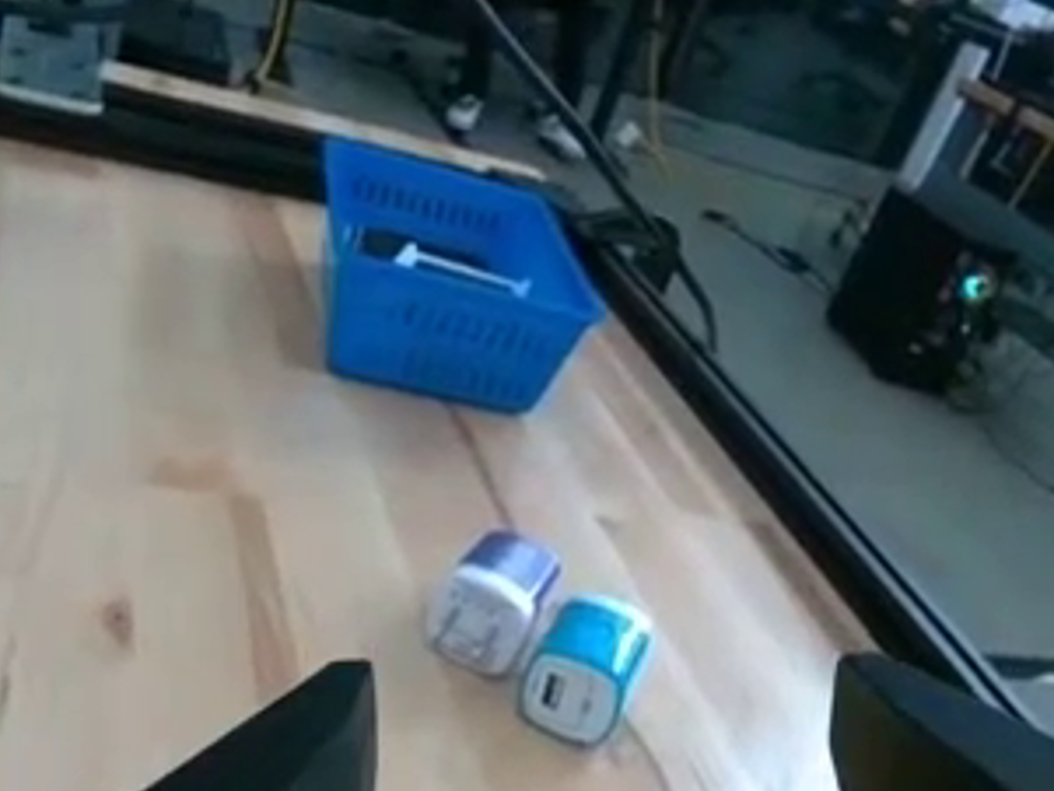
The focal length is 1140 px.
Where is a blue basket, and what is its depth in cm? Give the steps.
Pixel: (439, 337)
Opposite edges: (331, 254), (596, 320)
Size in pixels = sqrt((596 - 331)^2 + (320 - 254)^2) = 273 px
True size ≈ 11.0 cm
Depth = focal length * true size / size in pixels = 1140 * 11.0 / 273 = 45.9 cm
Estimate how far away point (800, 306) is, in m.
3.791
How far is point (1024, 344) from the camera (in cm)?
366.0
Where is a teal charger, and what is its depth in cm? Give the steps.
Pixel: (586, 663)
Opposite edges: (553, 734), (619, 602)
Size in pixels = sqrt((619 - 553)^2 + (734 - 602)^2) = 148 px
True size ≈ 4.3 cm
Depth = focal length * true size / size in pixels = 1140 * 4.3 / 148 = 33.1 cm
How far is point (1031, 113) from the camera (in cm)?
336.6
